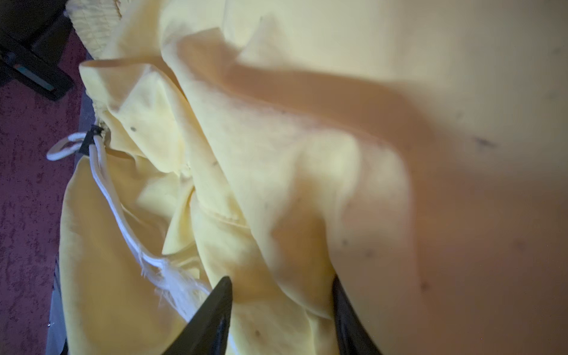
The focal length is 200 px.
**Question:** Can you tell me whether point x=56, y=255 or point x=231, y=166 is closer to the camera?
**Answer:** Point x=231, y=166

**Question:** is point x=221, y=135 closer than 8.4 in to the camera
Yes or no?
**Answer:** Yes

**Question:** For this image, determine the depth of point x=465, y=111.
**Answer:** Approximately 2.9 in

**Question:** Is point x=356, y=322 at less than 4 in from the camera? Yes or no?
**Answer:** Yes

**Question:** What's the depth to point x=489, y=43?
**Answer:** Approximately 2.7 in

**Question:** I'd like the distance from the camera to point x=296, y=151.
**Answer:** Approximately 3.2 in

